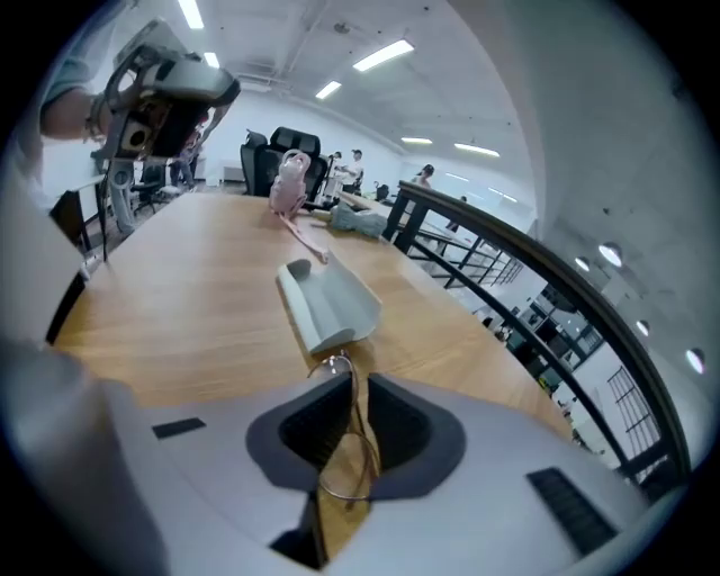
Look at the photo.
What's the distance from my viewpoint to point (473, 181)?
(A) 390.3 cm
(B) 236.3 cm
(A) 390.3 cm
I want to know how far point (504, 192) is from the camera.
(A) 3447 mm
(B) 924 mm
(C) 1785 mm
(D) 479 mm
(A) 3447 mm
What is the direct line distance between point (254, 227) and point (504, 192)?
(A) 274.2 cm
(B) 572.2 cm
(B) 572.2 cm
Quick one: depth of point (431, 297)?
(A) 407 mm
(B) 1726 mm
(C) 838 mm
(A) 407 mm
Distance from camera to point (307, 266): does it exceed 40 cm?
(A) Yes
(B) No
(B) No
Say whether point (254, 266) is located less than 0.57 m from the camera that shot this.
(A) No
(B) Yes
(B) Yes
